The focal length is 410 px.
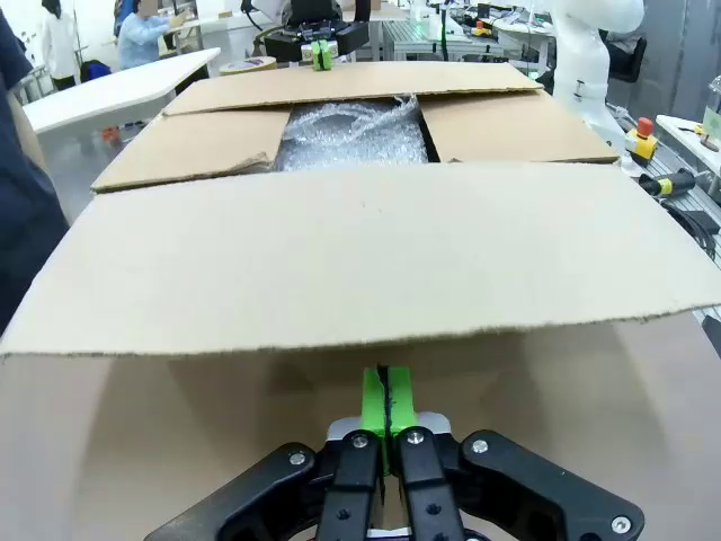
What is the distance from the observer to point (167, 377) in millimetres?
240

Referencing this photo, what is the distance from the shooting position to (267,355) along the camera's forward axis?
0.826ft

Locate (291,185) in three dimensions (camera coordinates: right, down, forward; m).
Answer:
(-0.033, -0.045, 0.203)

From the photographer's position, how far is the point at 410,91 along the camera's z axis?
31.0 centimetres

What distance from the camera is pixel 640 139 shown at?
0.739 metres

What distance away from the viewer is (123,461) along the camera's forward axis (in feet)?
0.633

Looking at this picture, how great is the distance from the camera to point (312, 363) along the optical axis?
0.247 meters

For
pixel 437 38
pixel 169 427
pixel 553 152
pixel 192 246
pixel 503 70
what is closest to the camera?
pixel 192 246

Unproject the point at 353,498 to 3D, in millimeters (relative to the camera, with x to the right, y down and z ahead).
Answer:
(-1, 56, 91)

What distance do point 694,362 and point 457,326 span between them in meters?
0.237

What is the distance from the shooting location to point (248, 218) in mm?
181

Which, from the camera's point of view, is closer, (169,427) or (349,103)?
(169,427)

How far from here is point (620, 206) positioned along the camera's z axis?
0.592ft

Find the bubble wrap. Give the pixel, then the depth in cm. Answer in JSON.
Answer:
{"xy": [355, 134], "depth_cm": 29.4}

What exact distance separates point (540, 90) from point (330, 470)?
35.8cm

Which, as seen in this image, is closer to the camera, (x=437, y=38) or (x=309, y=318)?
(x=309, y=318)

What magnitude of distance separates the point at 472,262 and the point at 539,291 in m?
0.028

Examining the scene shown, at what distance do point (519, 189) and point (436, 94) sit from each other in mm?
177
